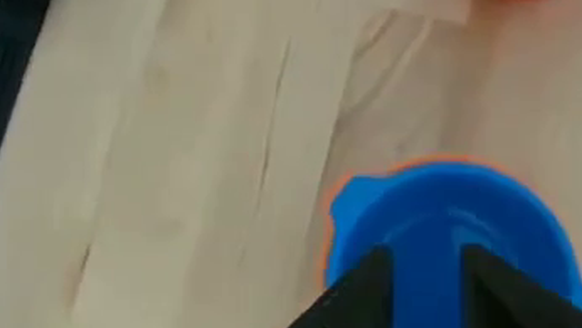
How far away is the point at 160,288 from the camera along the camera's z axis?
0.25 m

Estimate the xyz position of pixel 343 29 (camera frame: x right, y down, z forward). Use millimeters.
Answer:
(25, -61, 248)

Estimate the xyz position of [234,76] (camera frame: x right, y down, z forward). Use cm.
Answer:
(-2.4, -4.0, 25.5)

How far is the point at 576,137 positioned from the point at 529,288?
167 mm

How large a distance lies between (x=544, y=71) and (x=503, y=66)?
0.02 meters

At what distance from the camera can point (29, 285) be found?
0.26 m

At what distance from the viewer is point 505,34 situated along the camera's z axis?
23.2 cm

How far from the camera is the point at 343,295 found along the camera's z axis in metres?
0.08

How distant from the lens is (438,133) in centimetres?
23.1

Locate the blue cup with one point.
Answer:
(453, 278)

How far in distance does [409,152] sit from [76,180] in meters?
0.15

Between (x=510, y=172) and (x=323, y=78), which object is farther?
(x=323, y=78)

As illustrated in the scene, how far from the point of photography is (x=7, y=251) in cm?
26.5

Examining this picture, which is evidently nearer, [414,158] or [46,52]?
[414,158]

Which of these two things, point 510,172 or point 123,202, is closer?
point 510,172

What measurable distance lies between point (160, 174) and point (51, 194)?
51 mm

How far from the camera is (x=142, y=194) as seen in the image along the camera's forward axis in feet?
0.84

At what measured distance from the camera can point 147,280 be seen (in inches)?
9.79
